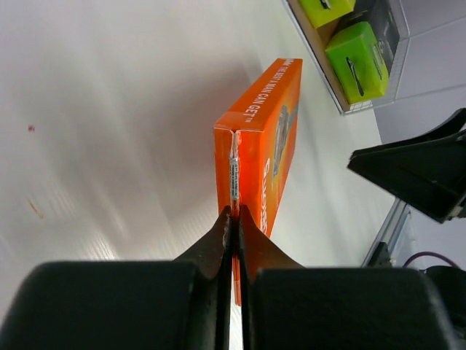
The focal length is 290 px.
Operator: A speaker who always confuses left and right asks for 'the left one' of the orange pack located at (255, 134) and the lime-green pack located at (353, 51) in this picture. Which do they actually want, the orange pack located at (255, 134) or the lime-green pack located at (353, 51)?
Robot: the lime-green pack
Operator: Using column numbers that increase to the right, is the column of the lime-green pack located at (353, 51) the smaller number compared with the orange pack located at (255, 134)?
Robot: no
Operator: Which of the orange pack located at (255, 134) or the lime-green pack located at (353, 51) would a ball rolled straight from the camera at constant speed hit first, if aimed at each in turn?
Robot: the orange pack
